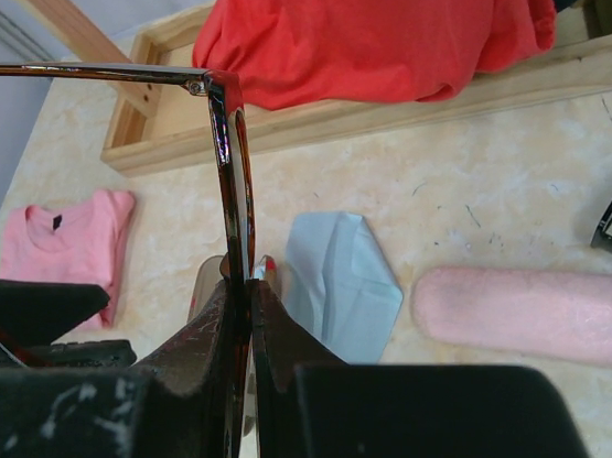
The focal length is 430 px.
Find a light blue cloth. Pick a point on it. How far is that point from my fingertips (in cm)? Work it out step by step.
Where the fingertips would meet: pixel (248, 287), depth ≈ 14.9 cm
Light blue cloth: pixel (345, 296), depth ≈ 40.1 cm
Ahead = object depth - fingertip depth = 40.1 - 14.9 = 25.2 cm
Right of the fingertips ≈ 8.4 cm
Down from the fingertips ≈ 4.2 cm
Straight-line distance = √(ahead² + right² + down²) = √(25.2² + 8.4² + 4.2²) = 26.9 cm
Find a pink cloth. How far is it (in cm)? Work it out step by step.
Pixel: (554, 314)
Edge pixels: (510, 349), (516, 271)
Span in the image = √((516 - 510)² + (349 - 271)²) = 78 px
Real span ≈ 5.5 cm
Distance from the camera = focal length × real span / span in the image = 430 × 5.5 / 78 = 30.3 cm
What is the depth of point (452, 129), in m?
0.416
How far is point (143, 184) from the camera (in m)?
0.591
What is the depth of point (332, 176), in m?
0.458
